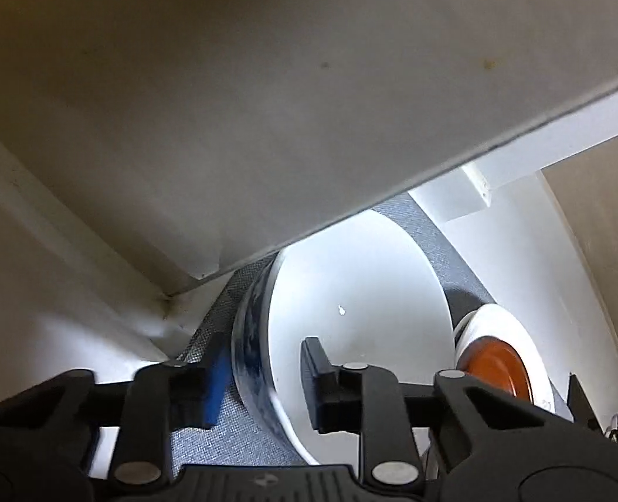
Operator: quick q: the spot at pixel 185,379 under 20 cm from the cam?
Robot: Yes.
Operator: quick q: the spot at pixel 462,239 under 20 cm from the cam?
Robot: No.
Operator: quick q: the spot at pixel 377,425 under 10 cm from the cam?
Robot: Yes.
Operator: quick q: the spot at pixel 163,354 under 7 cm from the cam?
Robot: No.
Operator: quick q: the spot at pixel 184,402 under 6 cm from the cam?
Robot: No.
